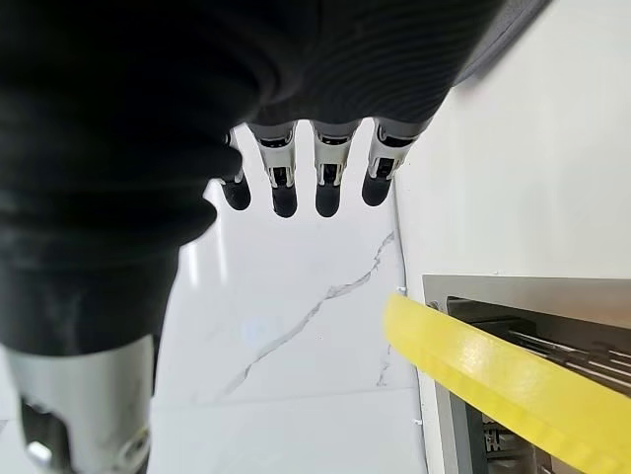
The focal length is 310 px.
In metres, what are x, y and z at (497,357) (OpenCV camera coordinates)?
(0.088, 0.046, 0.139)

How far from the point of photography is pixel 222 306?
0.496 m

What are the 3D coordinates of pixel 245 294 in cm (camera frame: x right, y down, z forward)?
(-9.0, 6.5, 49.5)

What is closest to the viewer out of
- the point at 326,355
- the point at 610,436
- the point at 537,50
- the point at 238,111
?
the point at 238,111

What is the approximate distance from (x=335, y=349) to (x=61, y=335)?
0.466 metres

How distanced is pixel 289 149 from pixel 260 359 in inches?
16.61

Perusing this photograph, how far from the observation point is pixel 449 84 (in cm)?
7.4

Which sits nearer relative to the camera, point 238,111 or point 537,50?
point 238,111

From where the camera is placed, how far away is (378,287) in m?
0.483

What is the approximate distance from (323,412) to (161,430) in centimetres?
26.1

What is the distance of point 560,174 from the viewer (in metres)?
0.187

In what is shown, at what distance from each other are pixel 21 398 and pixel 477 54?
336 mm

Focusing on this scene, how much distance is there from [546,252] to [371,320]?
0.298 metres

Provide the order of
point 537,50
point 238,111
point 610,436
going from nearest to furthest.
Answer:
point 238,111 → point 610,436 → point 537,50

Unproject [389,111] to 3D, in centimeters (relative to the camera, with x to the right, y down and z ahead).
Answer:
(2.3, -3.8, 8.1)

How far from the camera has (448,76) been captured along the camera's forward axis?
7.0 cm

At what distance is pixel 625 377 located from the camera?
0.154 metres

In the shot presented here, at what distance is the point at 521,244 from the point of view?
23.2 centimetres

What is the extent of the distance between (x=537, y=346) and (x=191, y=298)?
1.459 feet

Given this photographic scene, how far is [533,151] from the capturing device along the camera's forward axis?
8.16 inches

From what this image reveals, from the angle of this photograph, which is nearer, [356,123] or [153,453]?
[356,123]

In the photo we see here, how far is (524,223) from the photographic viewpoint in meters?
0.227

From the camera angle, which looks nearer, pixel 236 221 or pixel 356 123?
pixel 356 123
